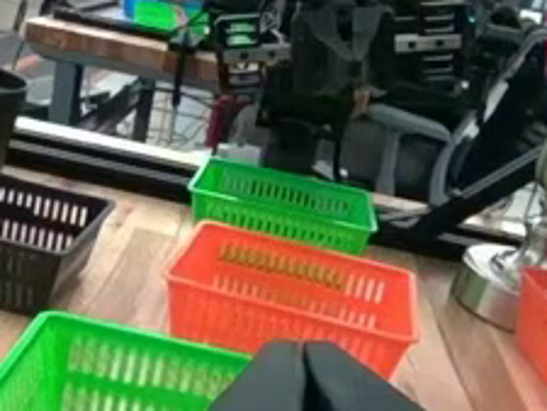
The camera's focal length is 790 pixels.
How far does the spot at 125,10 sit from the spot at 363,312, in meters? A string stretched from the spot at 363,312 to the spot at 125,10 would measure 1.661 m.
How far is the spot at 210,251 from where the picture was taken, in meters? The distance between the camera and the spot at 210,251 comes out to 0.583 m.
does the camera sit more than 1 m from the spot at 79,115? yes
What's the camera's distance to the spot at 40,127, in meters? Measured from the camera, the spot at 40,127 is 0.856 m away.
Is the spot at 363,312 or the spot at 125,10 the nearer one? Out of the spot at 363,312 and the spot at 125,10, closest to the camera is the spot at 363,312.
